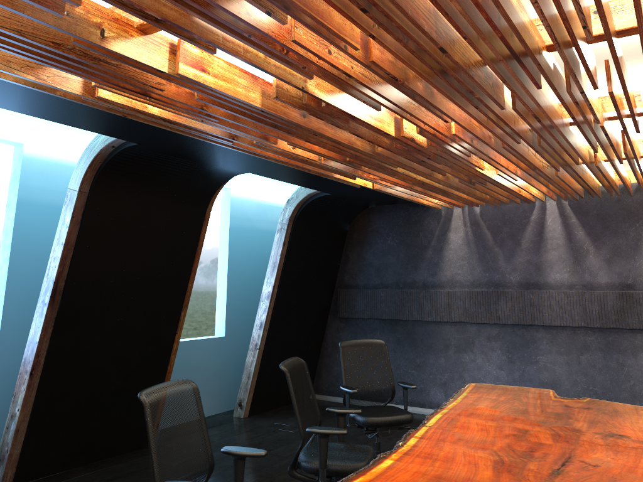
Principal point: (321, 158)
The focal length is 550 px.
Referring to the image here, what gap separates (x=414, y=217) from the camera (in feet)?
28.2

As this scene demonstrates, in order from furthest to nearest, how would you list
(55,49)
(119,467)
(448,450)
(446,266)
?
(446,266)
(119,467)
(448,450)
(55,49)

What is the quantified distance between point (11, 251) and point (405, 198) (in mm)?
4564

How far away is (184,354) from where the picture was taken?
295 inches

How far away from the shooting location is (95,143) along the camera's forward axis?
16.8ft

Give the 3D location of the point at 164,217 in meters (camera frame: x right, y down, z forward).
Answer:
(-1.70, 0.64, 5.98)

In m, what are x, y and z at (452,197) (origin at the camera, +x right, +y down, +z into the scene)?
(1.68, 0.50, 7.08)

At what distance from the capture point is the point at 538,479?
2860mm

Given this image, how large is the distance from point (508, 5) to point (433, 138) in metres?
2.04

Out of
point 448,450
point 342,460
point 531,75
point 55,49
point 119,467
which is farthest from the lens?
point 119,467

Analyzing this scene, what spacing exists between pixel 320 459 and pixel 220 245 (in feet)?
16.5

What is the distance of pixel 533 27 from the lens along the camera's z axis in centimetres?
278

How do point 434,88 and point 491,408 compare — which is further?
point 491,408

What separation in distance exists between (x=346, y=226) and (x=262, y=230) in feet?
4.62

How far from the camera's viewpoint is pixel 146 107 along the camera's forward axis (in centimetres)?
364

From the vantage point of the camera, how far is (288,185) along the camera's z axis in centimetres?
997

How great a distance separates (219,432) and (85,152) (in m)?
3.98

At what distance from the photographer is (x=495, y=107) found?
362cm

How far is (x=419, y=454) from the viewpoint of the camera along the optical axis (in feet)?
10.8

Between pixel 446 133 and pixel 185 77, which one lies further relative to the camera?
pixel 446 133

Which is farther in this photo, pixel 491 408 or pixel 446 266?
pixel 446 266

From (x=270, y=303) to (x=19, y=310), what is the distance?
322 cm

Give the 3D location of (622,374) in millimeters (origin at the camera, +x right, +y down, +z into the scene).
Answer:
(3670, 2641, 6713)
